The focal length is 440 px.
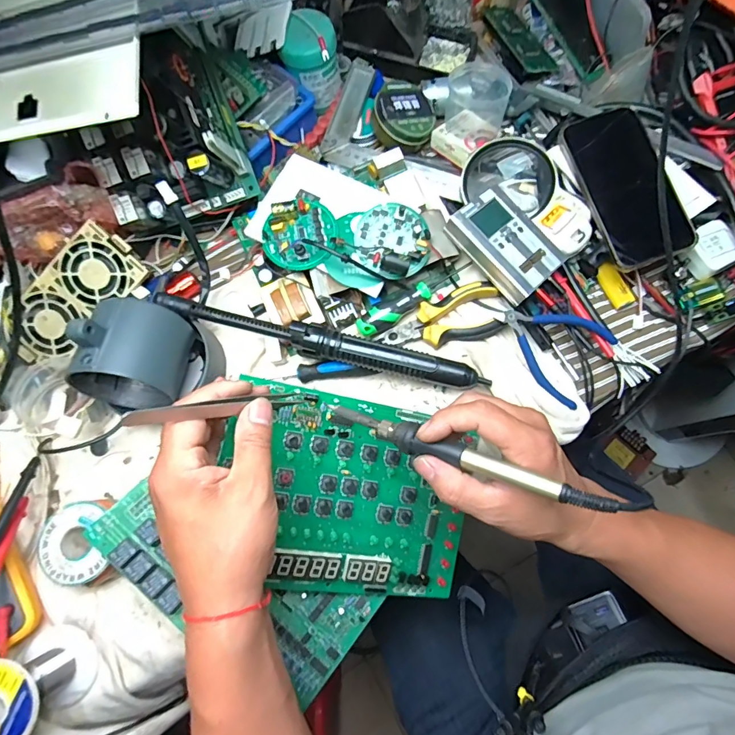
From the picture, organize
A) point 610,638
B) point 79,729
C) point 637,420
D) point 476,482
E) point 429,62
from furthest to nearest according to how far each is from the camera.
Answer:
1. point 637,420
2. point 429,62
3. point 79,729
4. point 610,638
5. point 476,482

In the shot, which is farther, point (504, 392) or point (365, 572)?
point (504, 392)

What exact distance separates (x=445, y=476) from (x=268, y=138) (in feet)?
1.272

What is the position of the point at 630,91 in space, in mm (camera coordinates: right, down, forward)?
(273, -285, 433)

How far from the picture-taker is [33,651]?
1.323 feet

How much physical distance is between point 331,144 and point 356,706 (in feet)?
3.652

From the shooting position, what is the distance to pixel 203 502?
25.6cm

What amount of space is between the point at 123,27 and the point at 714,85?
1.661 feet

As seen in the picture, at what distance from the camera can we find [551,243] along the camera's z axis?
0.408 meters

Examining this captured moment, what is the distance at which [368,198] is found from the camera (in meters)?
0.443

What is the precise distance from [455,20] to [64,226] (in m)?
0.477

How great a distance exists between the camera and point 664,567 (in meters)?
0.290

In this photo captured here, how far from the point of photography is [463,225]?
1.321ft

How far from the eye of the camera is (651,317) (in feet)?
1.407

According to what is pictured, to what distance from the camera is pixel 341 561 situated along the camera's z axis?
357 mm

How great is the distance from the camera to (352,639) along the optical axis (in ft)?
1.179

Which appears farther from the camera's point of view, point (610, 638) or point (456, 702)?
point (456, 702)

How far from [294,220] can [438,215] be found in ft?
0.452

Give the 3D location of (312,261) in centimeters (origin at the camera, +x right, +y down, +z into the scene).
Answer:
(-4.8, -9.9, 41.9)

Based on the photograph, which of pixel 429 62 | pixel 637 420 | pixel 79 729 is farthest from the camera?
pixel 637 420

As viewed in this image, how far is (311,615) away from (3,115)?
0.448m

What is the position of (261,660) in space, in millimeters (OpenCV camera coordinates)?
(-62, 176, 263)

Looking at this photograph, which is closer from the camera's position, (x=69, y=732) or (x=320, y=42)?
(x=69, y=732)
